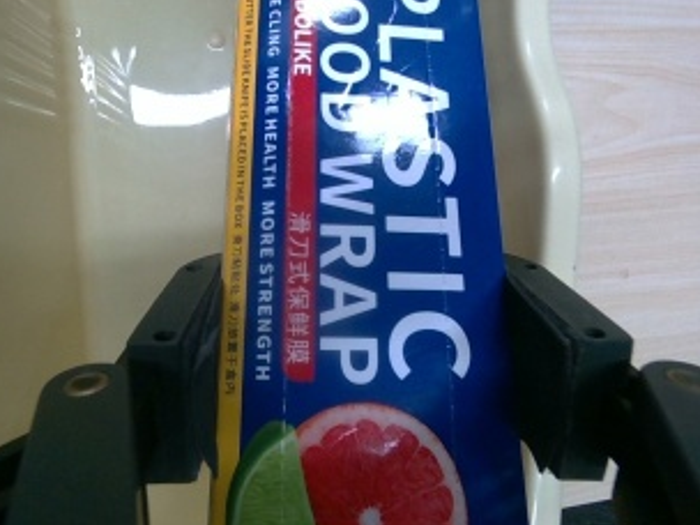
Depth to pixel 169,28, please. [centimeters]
~22.7 cm

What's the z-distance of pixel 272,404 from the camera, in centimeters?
~8.2 cm

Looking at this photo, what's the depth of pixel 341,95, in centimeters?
~10.1 cm

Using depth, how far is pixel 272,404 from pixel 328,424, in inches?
~0.4 in

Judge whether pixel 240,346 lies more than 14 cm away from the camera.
no

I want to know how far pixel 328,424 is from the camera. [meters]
~0.082 m

